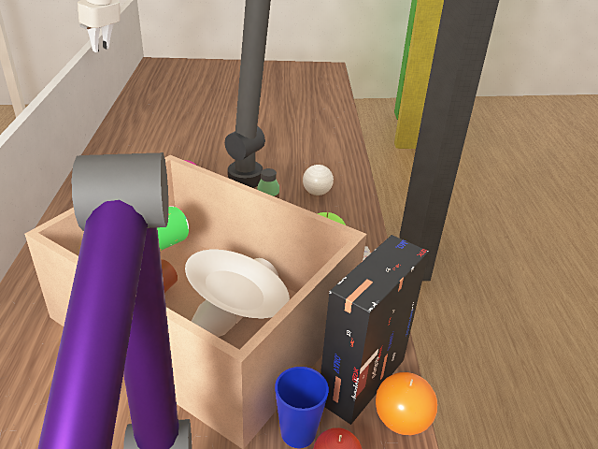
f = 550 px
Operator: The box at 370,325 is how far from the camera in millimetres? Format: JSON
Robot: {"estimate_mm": 649}
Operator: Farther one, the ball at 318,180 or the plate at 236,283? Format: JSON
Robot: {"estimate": "ball"}
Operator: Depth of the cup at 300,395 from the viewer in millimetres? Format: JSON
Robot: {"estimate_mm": 733}
